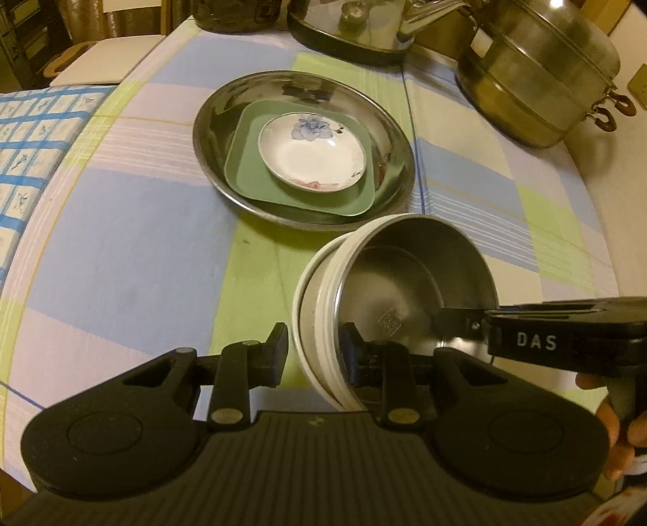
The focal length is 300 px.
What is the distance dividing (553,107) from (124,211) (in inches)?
23.43

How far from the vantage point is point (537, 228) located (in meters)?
0.337

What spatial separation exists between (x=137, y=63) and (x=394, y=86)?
38.59 inches

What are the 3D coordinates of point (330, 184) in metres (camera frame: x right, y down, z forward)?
(0.014, -0.066, 0.274)

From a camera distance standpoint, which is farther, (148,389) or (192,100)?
(192,100)

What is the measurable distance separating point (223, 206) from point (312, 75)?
0.194 m

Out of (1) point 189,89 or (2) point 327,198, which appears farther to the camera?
(1) point 189,89

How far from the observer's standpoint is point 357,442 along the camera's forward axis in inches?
2.07

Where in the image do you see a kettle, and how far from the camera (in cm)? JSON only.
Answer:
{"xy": [356, 23], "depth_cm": 35.2}

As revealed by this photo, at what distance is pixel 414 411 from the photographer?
0.203 feet

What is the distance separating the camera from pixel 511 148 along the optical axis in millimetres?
408

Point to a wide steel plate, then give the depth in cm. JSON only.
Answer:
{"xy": [201, 133], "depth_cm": 23.4}

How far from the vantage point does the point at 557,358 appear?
86 millimetres

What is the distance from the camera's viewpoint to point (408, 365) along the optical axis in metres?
0.086

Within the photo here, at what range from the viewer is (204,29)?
0.373 meters

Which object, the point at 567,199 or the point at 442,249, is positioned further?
the point at 567,199

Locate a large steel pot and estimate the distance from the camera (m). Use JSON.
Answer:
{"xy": [538, 80], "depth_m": 0.307}

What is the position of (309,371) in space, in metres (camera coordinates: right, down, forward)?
(-0.003, 0.050, 0.126)

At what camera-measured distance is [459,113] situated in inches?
16.04

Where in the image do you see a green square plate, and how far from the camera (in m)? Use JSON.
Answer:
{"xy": [243, 178], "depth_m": 0.261}

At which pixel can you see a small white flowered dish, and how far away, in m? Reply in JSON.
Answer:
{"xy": [311, 158], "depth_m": 0.287}
